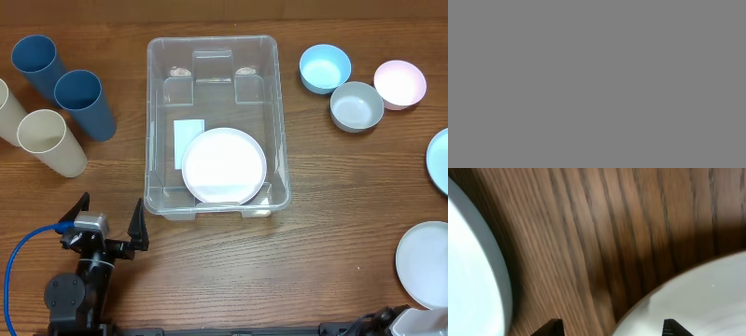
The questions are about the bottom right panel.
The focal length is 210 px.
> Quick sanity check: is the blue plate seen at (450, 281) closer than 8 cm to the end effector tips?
No
